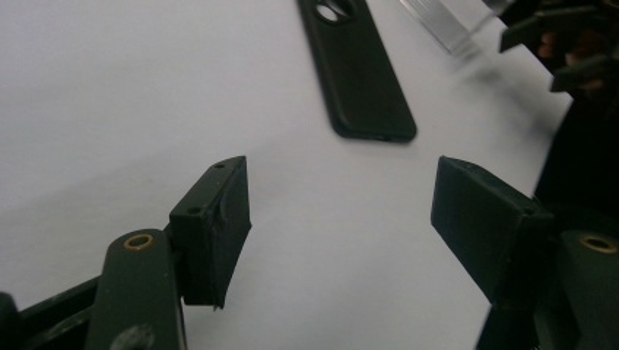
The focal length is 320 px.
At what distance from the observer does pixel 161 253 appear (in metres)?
0.07

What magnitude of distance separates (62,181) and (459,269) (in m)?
0.23

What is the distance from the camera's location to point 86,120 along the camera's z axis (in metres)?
0.15

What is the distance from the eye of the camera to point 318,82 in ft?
0.77

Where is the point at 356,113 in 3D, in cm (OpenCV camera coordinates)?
(3.3, -4.4, 22.2)

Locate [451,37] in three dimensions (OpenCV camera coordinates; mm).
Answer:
(170, -166, 377)

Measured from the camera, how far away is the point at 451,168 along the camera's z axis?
9.7 cm

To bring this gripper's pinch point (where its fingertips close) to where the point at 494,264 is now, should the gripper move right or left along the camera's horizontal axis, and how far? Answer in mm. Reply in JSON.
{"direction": "right", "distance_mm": 35}

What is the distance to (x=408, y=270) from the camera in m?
0.19

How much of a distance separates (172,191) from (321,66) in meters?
0.14

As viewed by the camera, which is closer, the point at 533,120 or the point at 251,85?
the point at 251,85

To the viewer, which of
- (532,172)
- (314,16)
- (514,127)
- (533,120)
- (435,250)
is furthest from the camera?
(533,120)

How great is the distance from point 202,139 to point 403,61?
0.22m

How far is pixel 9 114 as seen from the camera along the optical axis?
0.435 feet

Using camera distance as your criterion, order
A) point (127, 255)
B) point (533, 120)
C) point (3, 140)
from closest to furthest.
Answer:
point (127, 255), point (3, 140), point (533, 120)

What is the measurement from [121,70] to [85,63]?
0.052ft

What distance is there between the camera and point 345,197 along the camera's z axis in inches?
7.74

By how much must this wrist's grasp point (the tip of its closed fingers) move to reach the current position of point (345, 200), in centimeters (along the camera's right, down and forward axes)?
(1.2, 1.4, 8.4)

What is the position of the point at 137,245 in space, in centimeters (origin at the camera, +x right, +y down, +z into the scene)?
(-3.9, 1.6, 7.1)

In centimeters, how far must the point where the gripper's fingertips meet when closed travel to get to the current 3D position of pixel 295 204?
7.0

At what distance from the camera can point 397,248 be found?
19.8cm

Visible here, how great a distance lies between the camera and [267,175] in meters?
0.18

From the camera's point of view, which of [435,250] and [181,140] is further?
[435,250]

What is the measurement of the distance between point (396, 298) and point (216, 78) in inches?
6.61

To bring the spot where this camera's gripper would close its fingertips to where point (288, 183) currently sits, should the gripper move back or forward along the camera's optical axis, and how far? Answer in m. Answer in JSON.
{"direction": "forward", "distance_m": 0.071}

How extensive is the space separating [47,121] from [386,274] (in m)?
0.19

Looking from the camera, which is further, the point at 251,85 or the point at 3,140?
the point at 251,85
